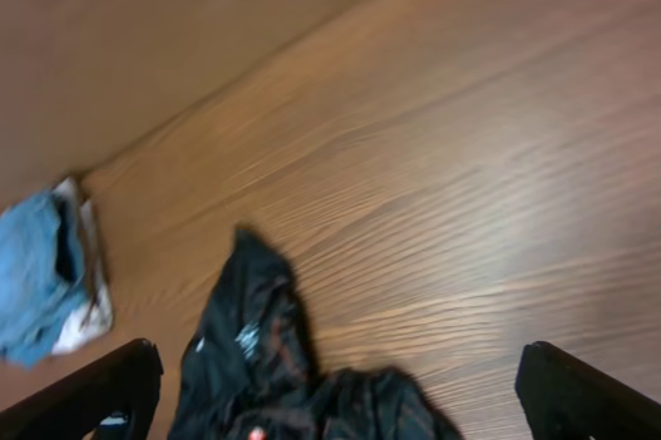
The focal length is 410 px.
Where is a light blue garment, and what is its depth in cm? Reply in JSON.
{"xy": [31, 296], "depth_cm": 66.0}
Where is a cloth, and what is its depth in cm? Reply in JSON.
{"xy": [257, 394], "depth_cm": 51.1}
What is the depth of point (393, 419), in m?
0.435
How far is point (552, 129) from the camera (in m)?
0.400
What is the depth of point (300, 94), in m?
0.542
